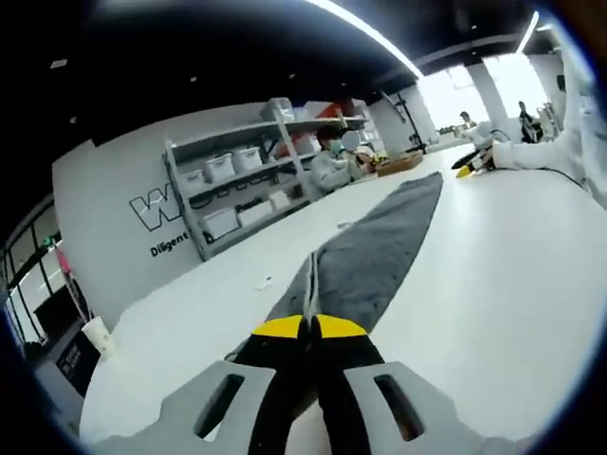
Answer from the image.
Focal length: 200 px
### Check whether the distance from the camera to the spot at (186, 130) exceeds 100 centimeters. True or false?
true

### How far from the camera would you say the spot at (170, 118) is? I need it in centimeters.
Maybe 206 centimeters.

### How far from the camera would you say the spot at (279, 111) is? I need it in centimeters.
Roughly 252 centimeters from the viewpoint.

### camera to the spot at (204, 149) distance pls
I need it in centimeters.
I'd estimate 219 centimeters.

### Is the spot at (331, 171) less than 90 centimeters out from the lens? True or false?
false

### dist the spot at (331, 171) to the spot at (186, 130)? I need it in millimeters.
They're about 2197 millimeters apart.

